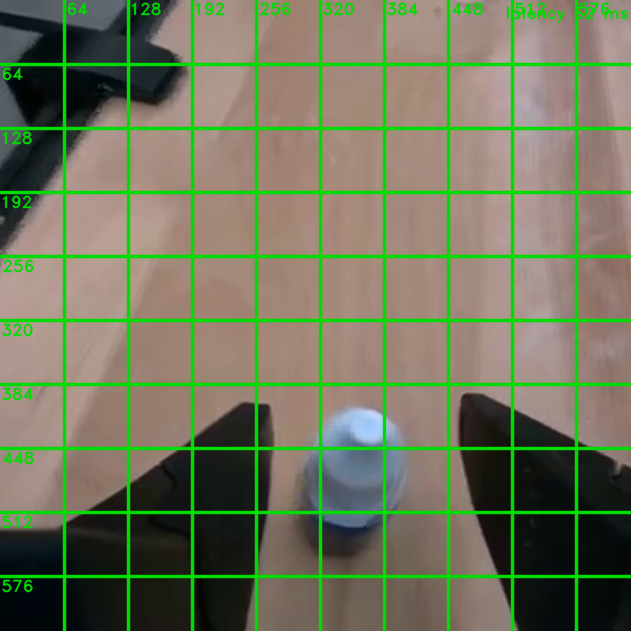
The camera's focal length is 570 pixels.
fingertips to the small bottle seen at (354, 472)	22mm.
